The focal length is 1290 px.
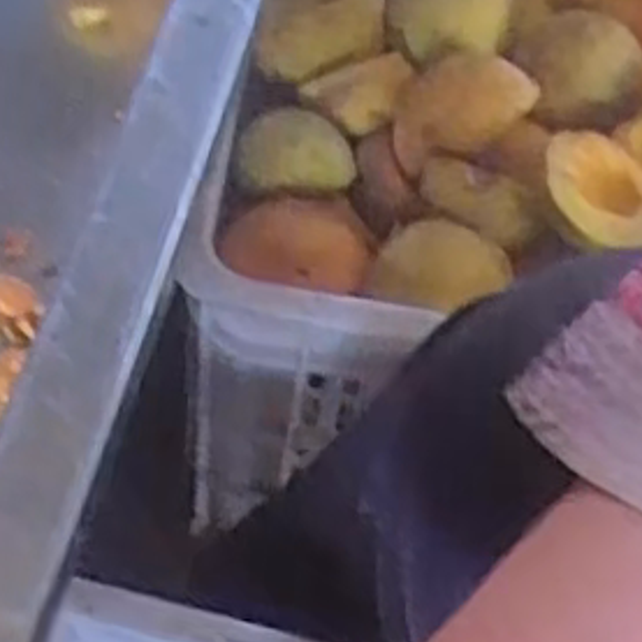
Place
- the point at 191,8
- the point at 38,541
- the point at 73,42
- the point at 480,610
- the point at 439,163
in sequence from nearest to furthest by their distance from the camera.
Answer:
the point at 480,610
the point at 38,541
the point at 191,8
the point at 73,42
the point at 439,163

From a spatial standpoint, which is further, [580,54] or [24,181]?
[580,54]

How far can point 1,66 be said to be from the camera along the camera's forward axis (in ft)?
1.43

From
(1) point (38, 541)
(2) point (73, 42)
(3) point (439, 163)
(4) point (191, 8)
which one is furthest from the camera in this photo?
(3) point (439, 163)

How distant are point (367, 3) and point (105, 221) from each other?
37.3 cm

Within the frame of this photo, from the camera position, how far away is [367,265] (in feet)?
1.94

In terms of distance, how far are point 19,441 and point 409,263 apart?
30.0cm

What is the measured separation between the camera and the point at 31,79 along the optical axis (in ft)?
1.44

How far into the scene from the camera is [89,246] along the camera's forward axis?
0.34m

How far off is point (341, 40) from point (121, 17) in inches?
9.31

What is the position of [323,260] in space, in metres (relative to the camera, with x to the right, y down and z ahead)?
(0.000, -0.027, 0.590)

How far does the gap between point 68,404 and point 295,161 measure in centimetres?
33.8

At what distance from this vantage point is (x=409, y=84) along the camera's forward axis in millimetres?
654

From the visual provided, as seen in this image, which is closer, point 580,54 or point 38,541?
point 38,541

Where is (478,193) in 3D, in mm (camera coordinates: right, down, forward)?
(72, -59, 610)

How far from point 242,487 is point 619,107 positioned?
0.937ft

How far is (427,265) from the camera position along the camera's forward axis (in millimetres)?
584

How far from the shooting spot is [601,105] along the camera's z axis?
0.65m

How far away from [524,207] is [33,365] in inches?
13.18

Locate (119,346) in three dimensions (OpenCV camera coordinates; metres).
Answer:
(-0.051, 0.006, 0.324)

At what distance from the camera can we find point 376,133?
66.5 centimetres

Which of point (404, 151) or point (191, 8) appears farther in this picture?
point (404, 151)

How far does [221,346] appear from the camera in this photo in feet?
1.97
